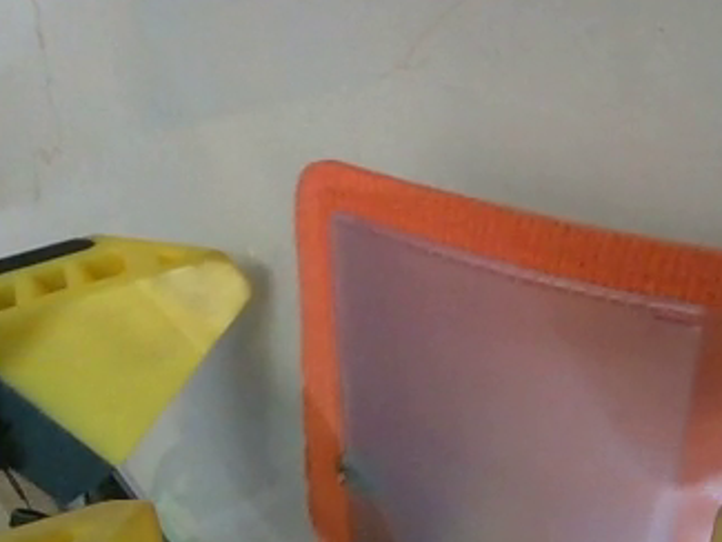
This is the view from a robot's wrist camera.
<question>Pixel column 105, row 65 is how far from the camera (metres)?</question>
<answer>About 0.278 m</answer>
<question>Looking from the camera, how much further away is pixel column 505, row 496 than pixel column 576, row 1 (metres)?</question>
<answer>About 0.025 m</answer>
<question>What's the depth to pixel column 225, row 414 (metres)?</question>
<answer>About 0.271 m</answer>
<question>Find which of pixel column 25, row 81 and pixel column 32, row 525 lies farther from the camera.</question>
<answer>Pixel column 25, row 81</answer>
